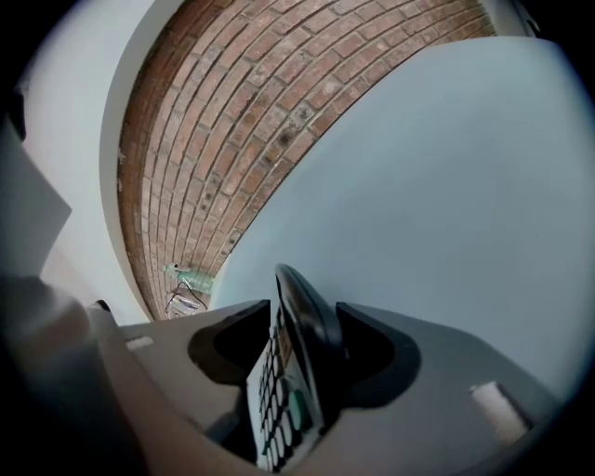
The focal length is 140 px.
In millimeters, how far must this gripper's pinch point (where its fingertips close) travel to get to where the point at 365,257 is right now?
83

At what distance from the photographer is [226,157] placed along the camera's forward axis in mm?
401

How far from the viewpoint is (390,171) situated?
14.7 centimetres

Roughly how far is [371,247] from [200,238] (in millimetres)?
732

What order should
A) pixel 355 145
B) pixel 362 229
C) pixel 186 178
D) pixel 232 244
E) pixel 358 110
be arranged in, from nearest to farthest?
pixel 362 229 → pixel 355 145 → pixel 358 110 → pixel 186 178 → pixel 232 244

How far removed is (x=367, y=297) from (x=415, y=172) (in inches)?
5.41

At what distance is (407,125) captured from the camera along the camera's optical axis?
14.2 centimetres

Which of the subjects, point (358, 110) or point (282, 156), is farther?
point (282, 156)

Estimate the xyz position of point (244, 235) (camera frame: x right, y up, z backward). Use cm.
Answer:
(-23.2, -1.0, -57.2)

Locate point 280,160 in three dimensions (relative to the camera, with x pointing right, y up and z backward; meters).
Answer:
(-0.065, 0.237, -0.428)

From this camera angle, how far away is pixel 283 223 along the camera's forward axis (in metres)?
0.321

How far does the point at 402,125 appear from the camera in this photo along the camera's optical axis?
15.1 centimetres

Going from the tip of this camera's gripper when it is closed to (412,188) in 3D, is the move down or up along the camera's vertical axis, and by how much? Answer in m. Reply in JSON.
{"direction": "up", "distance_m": 0.099}

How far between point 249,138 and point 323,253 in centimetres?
41.5

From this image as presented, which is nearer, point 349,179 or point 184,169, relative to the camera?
point 349,179

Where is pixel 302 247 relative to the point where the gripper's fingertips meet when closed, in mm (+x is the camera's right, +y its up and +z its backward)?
(11, 30, -118)

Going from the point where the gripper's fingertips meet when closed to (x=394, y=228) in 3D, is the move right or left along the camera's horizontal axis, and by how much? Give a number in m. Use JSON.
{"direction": "right", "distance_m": 0.097}

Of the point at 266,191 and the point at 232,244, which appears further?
the point at 232,244

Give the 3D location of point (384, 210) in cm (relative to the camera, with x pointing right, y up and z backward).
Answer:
(9.0, 2.4, -13.7)

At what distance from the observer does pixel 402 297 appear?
0.091 m

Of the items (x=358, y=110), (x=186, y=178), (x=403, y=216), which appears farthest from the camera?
(x=186, y=178)

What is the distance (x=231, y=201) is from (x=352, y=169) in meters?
0.457

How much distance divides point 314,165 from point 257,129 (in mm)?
223

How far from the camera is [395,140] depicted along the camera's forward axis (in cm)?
15.3

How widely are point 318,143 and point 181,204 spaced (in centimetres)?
57.6

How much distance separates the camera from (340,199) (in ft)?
0.659

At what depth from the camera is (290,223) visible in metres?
0.293
